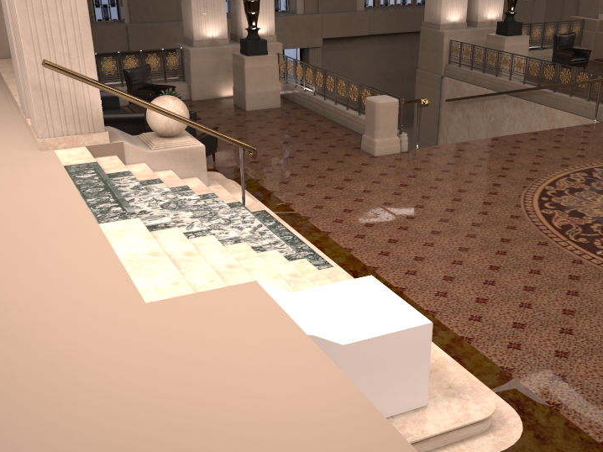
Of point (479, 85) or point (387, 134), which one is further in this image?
point (479, 85)

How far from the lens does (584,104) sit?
1356 cm

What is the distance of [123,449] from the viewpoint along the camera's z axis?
340 centimetres

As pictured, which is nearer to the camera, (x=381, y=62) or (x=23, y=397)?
(x=23, y=397)

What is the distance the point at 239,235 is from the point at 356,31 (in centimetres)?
1748

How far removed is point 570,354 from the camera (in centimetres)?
593

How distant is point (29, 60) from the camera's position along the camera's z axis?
7876mm

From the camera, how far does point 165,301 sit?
482cm

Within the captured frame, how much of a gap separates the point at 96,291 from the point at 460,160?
728cm

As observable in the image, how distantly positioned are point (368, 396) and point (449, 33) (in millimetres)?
13770

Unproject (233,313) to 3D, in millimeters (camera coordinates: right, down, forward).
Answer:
(-430, 553, 4638)

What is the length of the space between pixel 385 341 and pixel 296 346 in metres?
0.73

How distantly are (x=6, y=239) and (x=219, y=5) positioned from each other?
401 inches

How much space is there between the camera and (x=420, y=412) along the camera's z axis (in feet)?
16.3

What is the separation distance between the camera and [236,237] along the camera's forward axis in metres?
6.85

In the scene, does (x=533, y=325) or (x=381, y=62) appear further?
(x=381, y=62)

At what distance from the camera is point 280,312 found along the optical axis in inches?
183

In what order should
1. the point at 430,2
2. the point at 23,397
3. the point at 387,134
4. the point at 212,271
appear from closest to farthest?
the point at 23,397 → the point at 212,271 → the point at 387,134 → the point at 430,2

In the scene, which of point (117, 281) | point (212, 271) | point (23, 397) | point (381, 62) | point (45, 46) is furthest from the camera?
point (381, 62)

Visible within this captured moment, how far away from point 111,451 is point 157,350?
0.91 meters

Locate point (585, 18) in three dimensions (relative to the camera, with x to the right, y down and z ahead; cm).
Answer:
(721, -521, 1914)

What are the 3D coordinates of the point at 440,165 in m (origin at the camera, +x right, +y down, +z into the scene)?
(2.02, -0.87, 10.85)

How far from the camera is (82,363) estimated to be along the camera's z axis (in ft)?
13.5
